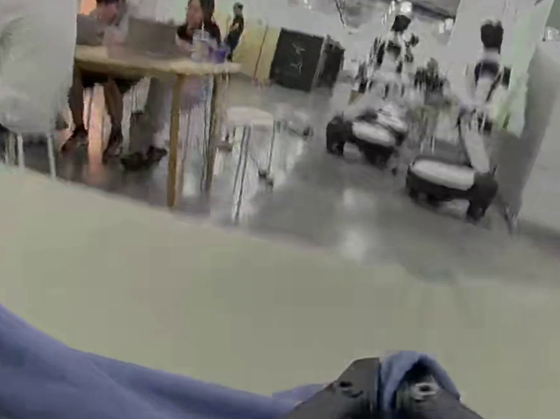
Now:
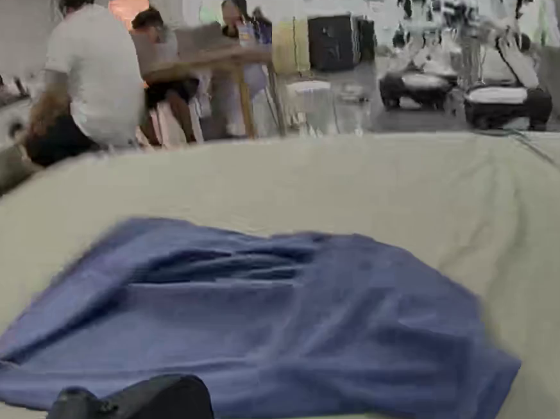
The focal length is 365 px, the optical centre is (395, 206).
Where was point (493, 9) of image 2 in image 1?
[465, 86]
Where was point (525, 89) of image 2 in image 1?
[473, 172]
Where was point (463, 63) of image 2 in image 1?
[418, 121]
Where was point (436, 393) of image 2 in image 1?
out of view
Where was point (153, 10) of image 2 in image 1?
out of view
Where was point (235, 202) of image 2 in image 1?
[96, 344]
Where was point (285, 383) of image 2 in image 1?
out of view
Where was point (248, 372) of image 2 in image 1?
out of view
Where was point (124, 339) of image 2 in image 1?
out of view
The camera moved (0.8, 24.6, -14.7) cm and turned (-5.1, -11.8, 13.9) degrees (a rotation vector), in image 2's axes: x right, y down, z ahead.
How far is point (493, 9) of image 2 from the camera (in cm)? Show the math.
Same point in image 1: (465, 86)
Lens distortion: too large to triangulate
Depth by eye ≈ 241.4 cm
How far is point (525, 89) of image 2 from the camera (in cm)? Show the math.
Same point in image 1: (473, 172)
Lens distortion: too large to triangulate
Depth by eye ≈ 268.9 cm
